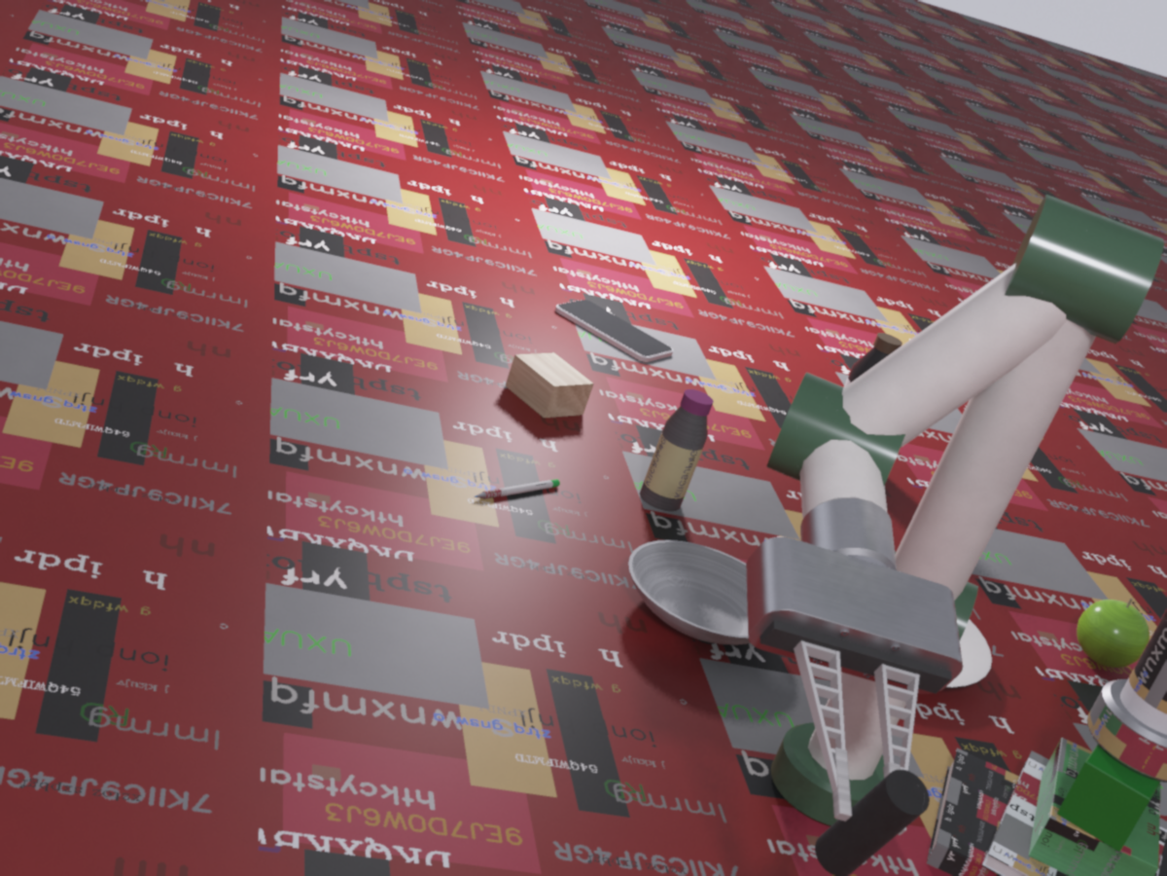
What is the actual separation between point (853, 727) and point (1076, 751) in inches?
8.32

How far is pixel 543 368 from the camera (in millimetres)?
1707

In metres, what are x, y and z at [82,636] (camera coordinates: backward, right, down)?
(-1.127, -0.352, 0.139)

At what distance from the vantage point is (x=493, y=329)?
6.119 ft

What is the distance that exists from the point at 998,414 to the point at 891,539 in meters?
0.118

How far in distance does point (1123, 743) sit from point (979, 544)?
0.655 feet

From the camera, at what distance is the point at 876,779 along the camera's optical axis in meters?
1.213

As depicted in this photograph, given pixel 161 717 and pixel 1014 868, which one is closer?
pixel 161 717

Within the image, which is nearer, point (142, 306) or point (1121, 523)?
point (142, 306)

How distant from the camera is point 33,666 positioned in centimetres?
108.2

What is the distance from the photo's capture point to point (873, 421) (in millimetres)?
1025

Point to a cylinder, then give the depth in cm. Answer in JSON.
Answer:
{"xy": [872, 822], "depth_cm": 85.3}

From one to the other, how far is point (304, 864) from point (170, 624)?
25.3 centimetres

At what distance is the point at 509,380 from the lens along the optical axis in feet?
5.665

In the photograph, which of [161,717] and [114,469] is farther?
[114,469]

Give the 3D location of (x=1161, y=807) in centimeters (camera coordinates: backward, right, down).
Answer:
(-137.5, 49.5, 31.6)

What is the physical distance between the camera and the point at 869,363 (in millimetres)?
1800

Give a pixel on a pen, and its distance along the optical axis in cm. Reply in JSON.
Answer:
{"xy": [518, 489], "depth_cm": 151.6}

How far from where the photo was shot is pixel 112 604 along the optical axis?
117.0cm
